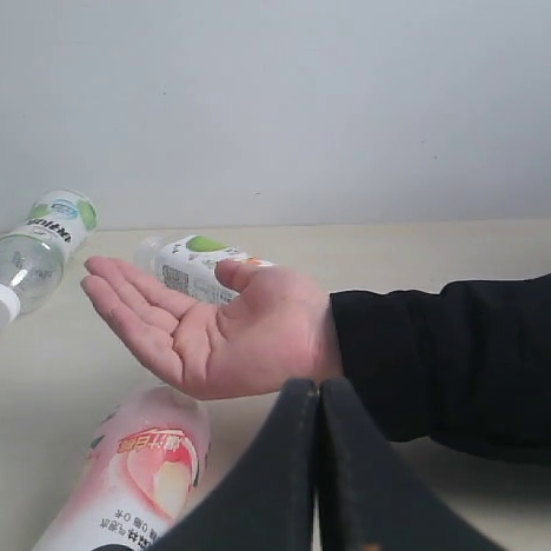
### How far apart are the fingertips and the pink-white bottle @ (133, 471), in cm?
21.8 centimeters

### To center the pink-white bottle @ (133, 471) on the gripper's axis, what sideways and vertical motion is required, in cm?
left by 9.1 centimeters, down by 13.5 centimeters

